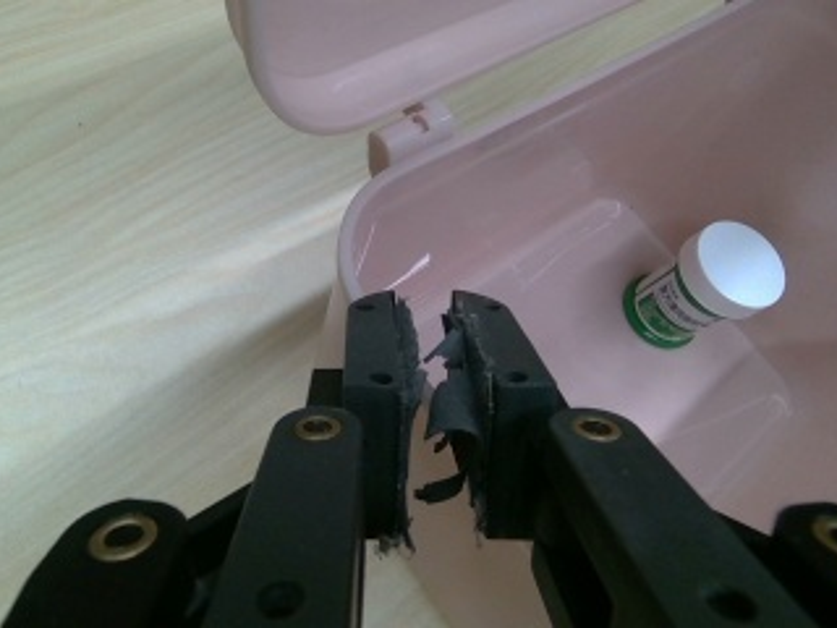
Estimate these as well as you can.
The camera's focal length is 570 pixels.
### If you average the pixel positions of the lid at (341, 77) and the small bottle at (720, 281), is the result to the left or right of the lid?
right

### If I want to set a napkin beside the small bottle at (720, 281) on the side facing the lid, which side of the small bottle at (720, 281) is that in the image, right or left?
left

### If the lid and the small bottle at (720, 281) swapped places, would the lid look smaller to the camera afterward?
yes

### Pulled directly away from the camera, would the lid lead the way ahead of the small bottle at (720, 281)?
no

### Moving your eyes downward from the top of the picture, which do you hit first: the lid or the small bottle at (720, 281)?
the lid

